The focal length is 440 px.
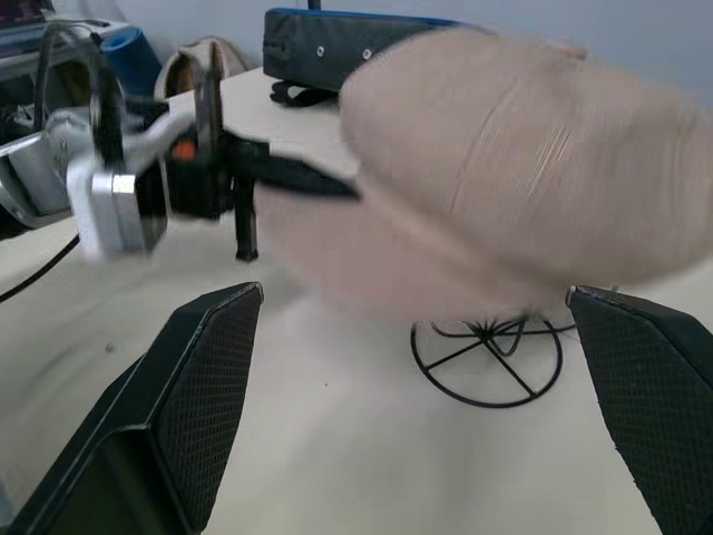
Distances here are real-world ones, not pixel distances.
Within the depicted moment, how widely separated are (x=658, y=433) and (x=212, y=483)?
0.245 feet

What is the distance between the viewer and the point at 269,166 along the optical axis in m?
0.256

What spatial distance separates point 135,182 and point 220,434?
6.60 inches

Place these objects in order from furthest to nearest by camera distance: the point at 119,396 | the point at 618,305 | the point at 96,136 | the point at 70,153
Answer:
1. the point at 70,153
2. the point at 96,136
3. the point at 618,305
4. the point at 119,396

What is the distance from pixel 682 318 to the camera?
73 millimetres

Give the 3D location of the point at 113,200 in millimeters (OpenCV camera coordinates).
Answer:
(-112, -32, 206)

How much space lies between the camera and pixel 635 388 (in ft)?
0.255

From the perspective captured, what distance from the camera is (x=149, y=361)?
0.066 meters

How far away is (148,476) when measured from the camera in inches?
2.37

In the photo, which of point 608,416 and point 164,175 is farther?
point 164,175

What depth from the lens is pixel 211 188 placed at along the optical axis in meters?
0.253

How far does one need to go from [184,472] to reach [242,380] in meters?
0.029

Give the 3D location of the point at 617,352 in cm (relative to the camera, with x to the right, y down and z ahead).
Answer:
(5.1, 1.6, 8.4)

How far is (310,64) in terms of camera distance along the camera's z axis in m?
0.643

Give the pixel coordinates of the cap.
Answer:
(514, 145)

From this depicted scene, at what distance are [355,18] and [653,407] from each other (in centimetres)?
58.6

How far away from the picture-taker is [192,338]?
2.68 inches

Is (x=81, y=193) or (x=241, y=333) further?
(x=81, y=193)
